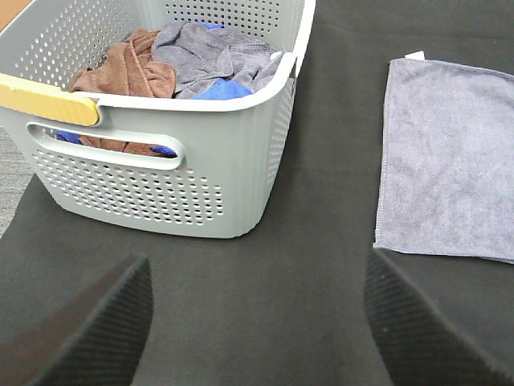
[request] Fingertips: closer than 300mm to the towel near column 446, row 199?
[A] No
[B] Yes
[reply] A
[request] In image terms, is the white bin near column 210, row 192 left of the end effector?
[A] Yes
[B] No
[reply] A
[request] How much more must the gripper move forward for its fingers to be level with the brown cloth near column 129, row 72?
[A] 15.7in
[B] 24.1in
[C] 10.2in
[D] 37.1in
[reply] A
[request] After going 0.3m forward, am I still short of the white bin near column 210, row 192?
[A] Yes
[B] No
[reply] B
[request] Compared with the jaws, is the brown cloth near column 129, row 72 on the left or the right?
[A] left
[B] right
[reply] A
